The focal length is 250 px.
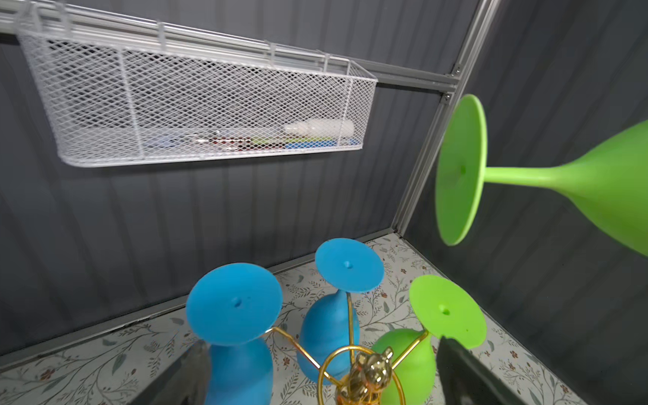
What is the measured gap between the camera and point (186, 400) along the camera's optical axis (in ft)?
0.255

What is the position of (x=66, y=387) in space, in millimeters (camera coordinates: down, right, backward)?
(268, -399, -376)

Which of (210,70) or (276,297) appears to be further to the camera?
(210,70)

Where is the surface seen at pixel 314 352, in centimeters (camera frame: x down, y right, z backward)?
(17.2, -1.1, -30.1)

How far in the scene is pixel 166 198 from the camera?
1.422 feet

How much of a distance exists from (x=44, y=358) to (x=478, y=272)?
3.128 ft

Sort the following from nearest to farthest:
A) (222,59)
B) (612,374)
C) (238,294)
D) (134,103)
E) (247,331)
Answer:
(247,331), (238,294), (134,103), (222,59), (612,374)

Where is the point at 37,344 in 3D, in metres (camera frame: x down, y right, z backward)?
(0.236, -0.510, -0.435)

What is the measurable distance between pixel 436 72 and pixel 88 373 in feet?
2.973

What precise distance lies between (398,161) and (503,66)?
314 mm

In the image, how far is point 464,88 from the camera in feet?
2.220

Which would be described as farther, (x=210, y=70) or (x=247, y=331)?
(x=210, y=70)

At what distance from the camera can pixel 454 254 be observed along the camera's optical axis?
2.515 ft

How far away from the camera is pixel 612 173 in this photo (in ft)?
0.401

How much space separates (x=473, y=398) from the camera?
0.238 feet

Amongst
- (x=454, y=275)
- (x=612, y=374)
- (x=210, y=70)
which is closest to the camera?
(x=210, y=70)

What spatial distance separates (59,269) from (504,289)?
3.123 ft

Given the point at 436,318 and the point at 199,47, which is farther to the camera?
the point at 199,47

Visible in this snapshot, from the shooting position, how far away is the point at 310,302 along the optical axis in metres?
0.581

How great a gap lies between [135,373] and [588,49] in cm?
98.1

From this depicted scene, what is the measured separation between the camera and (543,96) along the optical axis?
547mm

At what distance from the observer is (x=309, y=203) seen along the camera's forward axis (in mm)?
633
